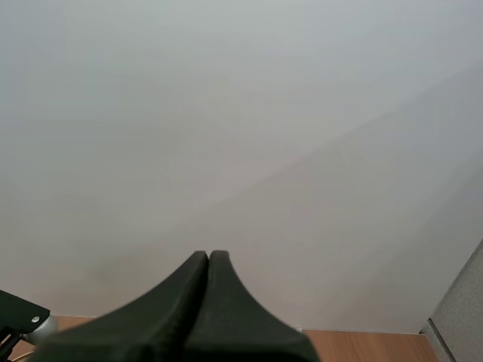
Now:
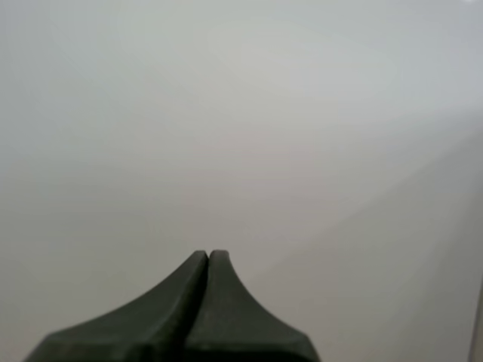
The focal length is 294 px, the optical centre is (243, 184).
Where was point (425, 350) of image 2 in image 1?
[424, 257]
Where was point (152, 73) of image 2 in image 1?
out of view
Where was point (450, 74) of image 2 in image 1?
out of view
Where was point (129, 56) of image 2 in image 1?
out of view
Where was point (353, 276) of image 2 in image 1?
[366, 185]
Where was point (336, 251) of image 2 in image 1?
[351, 157]
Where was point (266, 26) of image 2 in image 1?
out of view
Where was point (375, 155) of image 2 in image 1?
[433, 28]
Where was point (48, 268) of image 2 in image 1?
[8, 166]
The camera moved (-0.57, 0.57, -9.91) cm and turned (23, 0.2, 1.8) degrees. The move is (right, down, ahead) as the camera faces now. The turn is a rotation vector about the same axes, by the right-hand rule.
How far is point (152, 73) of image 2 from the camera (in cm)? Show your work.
Match in image 1: out of view, so can't triangulate
Depth: about 42.8 cm
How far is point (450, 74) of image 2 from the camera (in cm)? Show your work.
Match in image 1: out of view, so can't triangulate
Depth: about 42.9 cm
